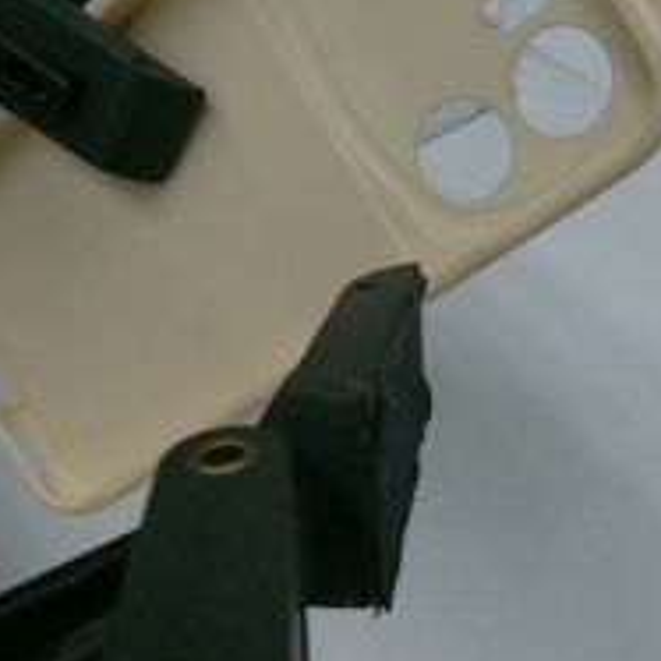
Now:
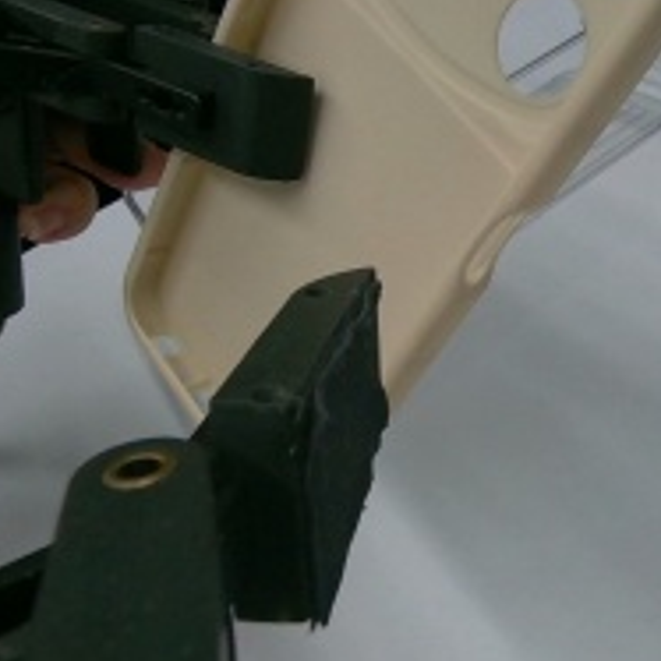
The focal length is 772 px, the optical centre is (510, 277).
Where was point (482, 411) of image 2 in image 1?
hidden
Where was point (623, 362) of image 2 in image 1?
[437, 344]
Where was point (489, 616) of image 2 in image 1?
hidden
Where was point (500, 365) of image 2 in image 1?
hidden
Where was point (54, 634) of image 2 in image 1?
on the gripper
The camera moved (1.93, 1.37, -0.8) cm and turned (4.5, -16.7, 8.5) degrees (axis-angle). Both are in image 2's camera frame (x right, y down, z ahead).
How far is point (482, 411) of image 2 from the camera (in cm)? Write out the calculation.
In image 1: hidden, so can't triangulate
Depth by eye ≈ 29.4 cm
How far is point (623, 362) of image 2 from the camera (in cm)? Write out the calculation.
In image 1: (437, 344)
Lens distortion: small
Without the rotation = (437, 344) rotated by (-4.5, 16.7, -8.5) degrees = (680, 401)
Shift in x = 680 - 623 = 57 px
Pixels from centre = 680 - 510 = 170 px
Depth = (focal length × move right - pixels from centre × move ahead) / shift = (772 × 1.93 - 170 × (-0.8)) / 57 = (1489.96 - (-136)) / 57 = 1625.96 / 57 = 28.5 cm
